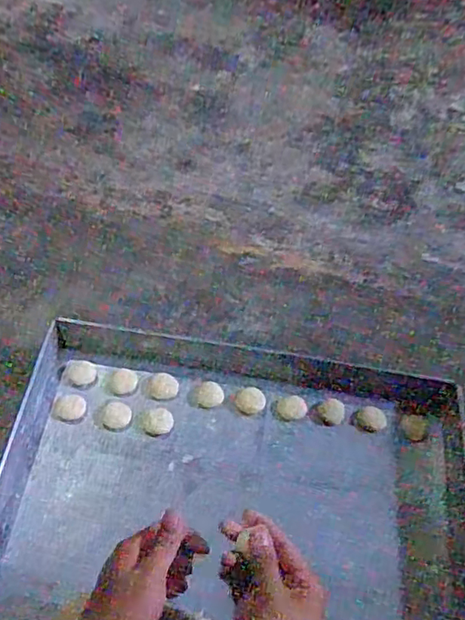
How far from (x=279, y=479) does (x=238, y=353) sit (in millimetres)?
182

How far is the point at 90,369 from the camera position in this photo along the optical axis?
716mm

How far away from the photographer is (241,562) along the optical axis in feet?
1.463

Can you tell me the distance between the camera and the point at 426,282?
2.885ft

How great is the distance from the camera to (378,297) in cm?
85.8

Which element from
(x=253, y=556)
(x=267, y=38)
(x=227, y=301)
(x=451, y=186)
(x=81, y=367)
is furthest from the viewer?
(x=267, y=38)

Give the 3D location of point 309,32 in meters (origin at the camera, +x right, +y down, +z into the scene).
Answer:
(0.135, -0.481, 1.192)

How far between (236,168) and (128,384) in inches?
18.83

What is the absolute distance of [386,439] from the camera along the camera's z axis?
0.698 metres

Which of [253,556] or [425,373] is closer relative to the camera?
[253,556]

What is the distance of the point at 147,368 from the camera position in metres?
0.730

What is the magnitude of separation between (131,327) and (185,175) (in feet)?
1.133

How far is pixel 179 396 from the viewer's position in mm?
708

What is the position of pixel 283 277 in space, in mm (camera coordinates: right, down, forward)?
(73, -36, 875)

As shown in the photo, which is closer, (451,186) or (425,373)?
(425,373)

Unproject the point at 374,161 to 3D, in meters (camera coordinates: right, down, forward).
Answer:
(0.245, -0.241, 1.107)

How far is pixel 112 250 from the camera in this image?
2.844 feet

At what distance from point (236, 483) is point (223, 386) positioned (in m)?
0.130

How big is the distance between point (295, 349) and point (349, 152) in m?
0.465

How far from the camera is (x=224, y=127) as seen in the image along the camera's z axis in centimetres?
112.5

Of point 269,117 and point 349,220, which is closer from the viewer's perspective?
point 349,220

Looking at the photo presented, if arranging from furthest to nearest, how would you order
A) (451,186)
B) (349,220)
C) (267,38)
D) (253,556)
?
(267,38) → (451,186) → (349,220) → (253,556)

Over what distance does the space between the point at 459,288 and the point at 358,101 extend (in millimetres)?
464
